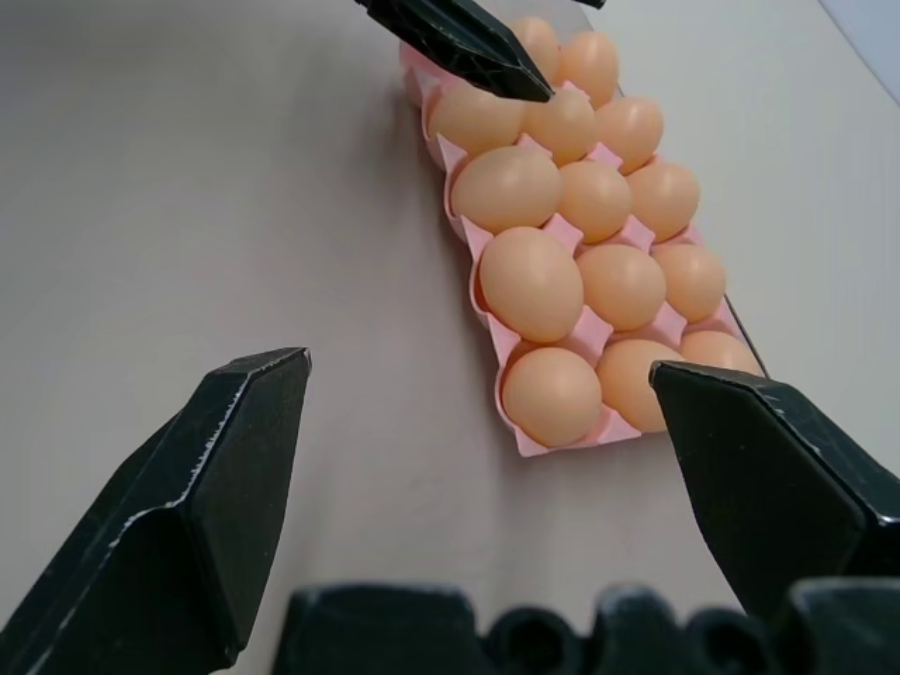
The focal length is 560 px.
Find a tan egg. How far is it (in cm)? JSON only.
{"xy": [508, 189], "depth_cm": 23.3}
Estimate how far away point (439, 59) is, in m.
0.206
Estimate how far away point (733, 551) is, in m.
0.079
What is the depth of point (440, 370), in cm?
23.7
